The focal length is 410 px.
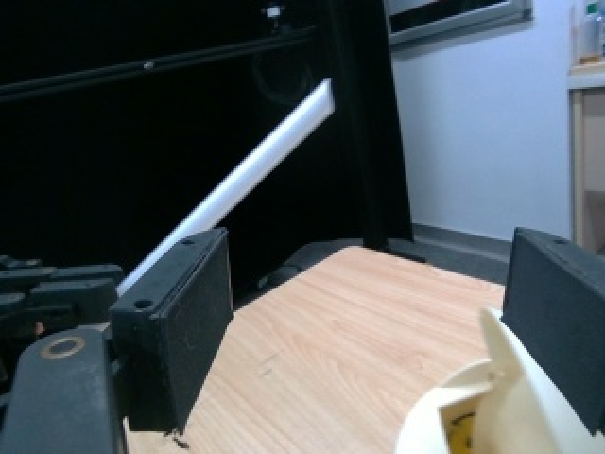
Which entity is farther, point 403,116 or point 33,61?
point 403,116

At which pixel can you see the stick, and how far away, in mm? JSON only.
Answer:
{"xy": [239, 184], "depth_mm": 207}

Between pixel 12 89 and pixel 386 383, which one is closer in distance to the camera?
pixel 386 383

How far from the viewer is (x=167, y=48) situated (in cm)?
130.5

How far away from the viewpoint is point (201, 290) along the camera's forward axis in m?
0.080

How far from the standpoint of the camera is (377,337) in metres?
0.506

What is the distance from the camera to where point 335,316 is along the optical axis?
1.881 ft

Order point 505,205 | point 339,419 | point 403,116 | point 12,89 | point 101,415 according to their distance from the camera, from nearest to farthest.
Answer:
point 101,415 → point 339,419 → point 12,89 → point 505,205 → point 403,116

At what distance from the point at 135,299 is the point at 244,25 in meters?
1.555

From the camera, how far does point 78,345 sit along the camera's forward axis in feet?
0.209

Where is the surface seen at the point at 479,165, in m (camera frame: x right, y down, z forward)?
(0.711, -0.246, 1.593)

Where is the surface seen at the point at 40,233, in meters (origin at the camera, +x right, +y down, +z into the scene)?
(-0.716, 0.018, 1.183)

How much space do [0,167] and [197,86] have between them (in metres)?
0.597

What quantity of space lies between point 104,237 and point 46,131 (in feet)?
1.081

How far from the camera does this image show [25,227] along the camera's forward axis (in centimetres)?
115.9

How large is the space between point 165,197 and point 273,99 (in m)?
0.539

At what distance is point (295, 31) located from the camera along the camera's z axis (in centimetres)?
155.1

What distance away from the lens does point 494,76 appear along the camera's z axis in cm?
139.7
